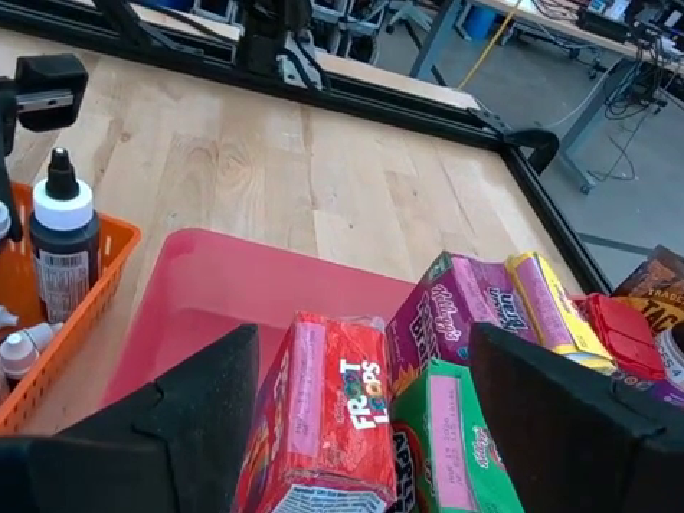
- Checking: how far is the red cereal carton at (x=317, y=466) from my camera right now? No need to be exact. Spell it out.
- Sixteen centimetres.
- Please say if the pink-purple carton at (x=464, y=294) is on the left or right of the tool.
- Right.
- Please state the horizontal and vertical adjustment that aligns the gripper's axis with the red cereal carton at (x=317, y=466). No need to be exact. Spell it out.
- Left by one centimetre; down by six centimetres.
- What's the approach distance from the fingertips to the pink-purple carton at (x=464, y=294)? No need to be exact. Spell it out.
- Twelve centimetres.
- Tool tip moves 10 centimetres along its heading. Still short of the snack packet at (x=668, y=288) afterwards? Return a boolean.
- True
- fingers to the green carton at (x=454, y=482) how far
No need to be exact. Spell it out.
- Nine centimetres.
